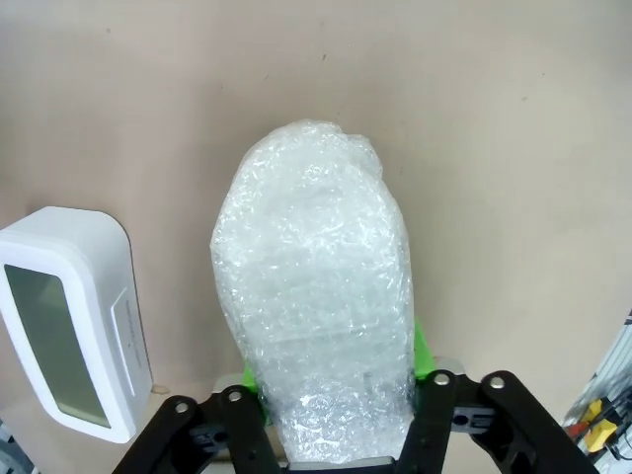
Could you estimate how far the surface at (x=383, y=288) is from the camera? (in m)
~0.093 meters
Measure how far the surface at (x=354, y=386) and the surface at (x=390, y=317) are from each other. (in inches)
~1.0 inches
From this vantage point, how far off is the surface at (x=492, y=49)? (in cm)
~13.5 centimeters
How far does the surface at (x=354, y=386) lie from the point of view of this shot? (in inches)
~4.1 inches
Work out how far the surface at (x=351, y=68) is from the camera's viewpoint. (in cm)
~14.0 centimeters
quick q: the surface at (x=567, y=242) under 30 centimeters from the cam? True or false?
True
